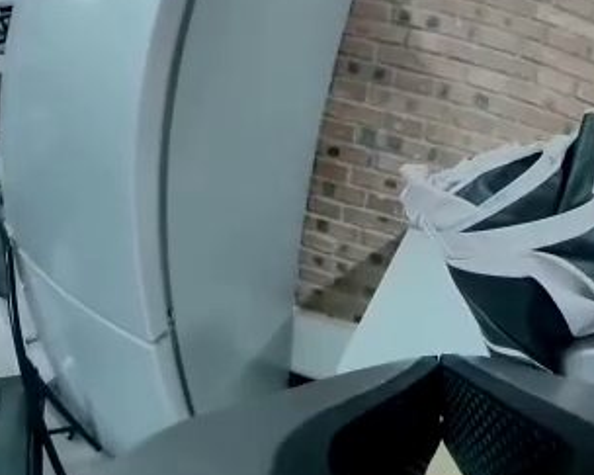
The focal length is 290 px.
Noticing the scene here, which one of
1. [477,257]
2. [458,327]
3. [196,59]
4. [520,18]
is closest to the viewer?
[477,257]

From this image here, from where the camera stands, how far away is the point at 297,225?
85.7 cm

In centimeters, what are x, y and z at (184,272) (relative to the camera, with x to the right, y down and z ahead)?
(-17.2, 5.3, 48.4)

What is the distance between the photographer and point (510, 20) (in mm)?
515

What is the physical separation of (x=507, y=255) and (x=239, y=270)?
0.58m

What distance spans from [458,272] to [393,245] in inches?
30.41

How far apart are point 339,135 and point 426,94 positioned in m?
0.28

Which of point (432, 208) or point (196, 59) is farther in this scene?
point (196, 59)

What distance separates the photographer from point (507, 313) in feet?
0.32

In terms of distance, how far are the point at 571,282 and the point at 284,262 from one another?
0.79 m

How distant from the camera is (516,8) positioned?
49.6 centimetres

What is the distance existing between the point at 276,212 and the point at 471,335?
49.3 cm

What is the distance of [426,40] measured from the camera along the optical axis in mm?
640

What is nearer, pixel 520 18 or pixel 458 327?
pixel 458 327

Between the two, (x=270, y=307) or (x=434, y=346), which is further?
(x=270, y=307)

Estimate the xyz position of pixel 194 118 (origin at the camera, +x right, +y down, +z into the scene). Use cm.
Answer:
(-14.2, -15.1, 40.1)

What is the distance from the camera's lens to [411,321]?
0.43 metres

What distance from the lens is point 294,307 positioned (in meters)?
1.09

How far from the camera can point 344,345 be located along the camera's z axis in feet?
3.36

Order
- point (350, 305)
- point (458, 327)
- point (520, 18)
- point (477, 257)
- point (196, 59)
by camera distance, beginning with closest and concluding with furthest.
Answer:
point (477, 257)
point (196, 59)
point (458, 327)
point (520, 18)
point (350, 305)

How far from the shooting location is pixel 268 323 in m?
0.85

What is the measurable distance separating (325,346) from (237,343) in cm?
45.0

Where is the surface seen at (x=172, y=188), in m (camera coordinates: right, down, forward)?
(-0.165, -0.061, 0.413)
